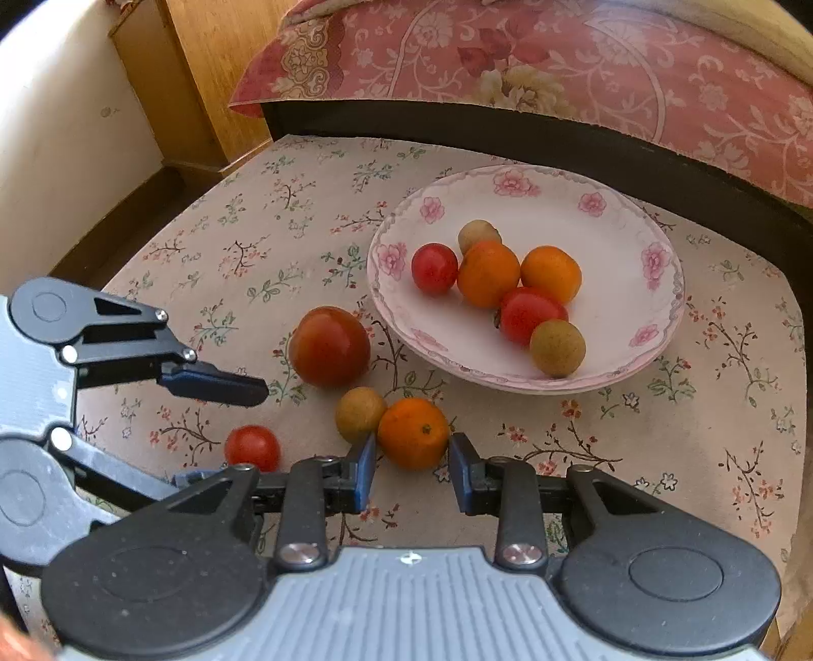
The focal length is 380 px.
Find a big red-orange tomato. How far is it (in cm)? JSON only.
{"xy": [330, 346], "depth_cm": 18.3}
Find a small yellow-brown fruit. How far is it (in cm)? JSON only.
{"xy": [360, 413], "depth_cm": 17.4}
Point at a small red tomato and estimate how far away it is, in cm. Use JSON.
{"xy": [251, 448], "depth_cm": 16.4}
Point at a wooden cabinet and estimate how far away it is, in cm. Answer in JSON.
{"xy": [204, 76], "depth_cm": 54.8}
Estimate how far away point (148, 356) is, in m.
0.140
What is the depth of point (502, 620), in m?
0.038
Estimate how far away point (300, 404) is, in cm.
20.5
